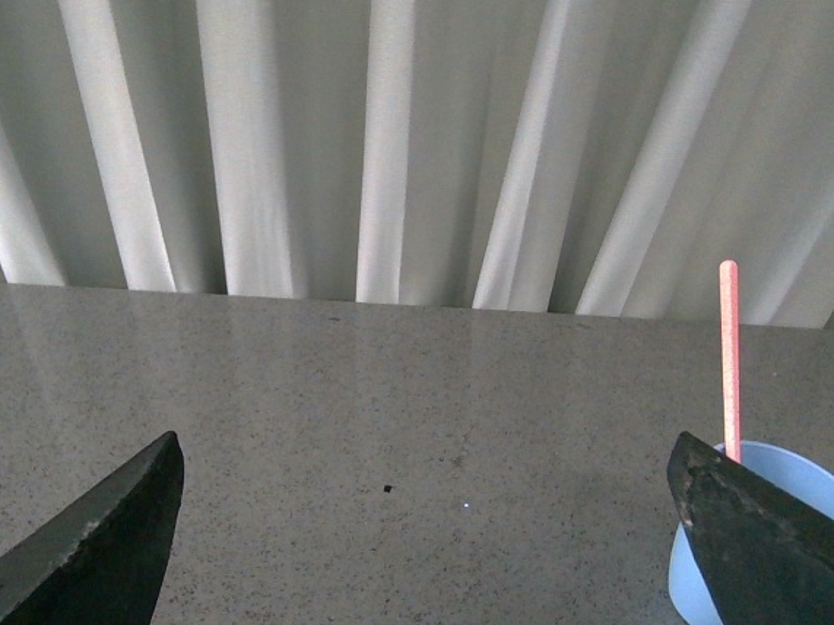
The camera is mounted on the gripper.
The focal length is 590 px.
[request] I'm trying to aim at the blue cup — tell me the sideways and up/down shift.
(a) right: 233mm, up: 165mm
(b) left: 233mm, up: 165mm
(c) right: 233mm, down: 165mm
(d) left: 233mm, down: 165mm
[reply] (c)
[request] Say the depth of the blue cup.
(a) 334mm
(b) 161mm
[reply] (a)
